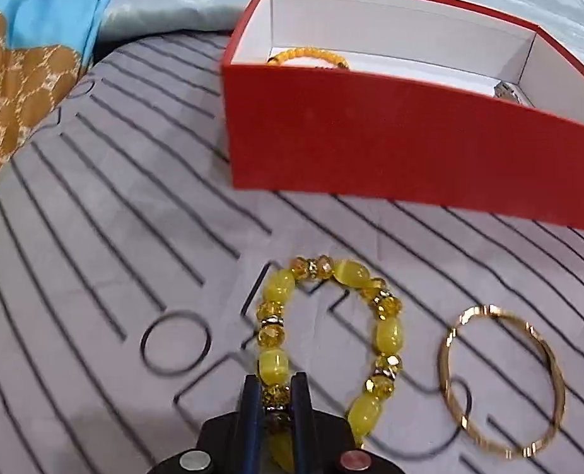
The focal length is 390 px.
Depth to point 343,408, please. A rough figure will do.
12 cm.

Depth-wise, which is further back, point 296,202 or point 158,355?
Point 296,202.

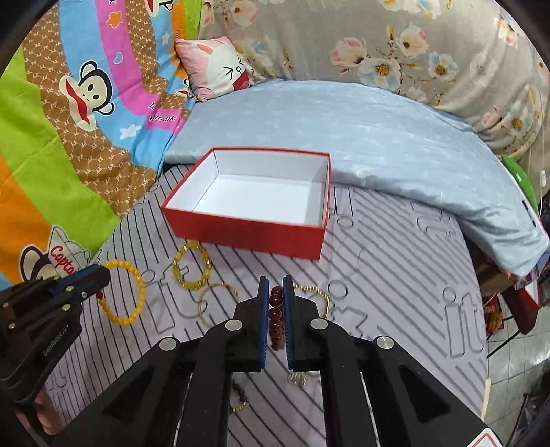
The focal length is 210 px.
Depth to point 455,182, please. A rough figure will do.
36 cm.

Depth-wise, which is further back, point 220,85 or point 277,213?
Point 220,85.

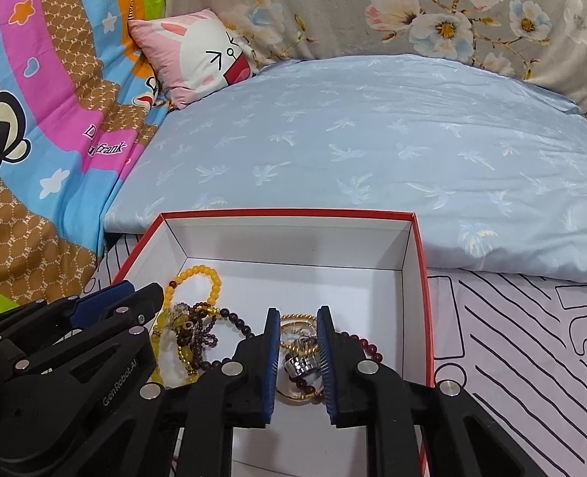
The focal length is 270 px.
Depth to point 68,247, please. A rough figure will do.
31 cm.

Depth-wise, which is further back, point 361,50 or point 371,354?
Point 361,50.

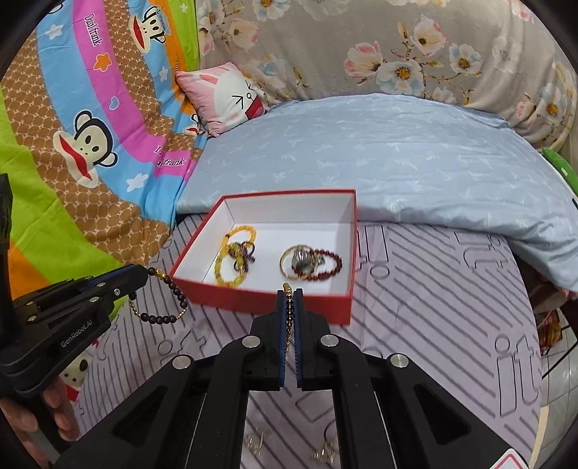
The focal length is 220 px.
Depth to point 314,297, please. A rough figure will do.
21 cm.

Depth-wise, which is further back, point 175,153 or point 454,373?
Point 175,153.

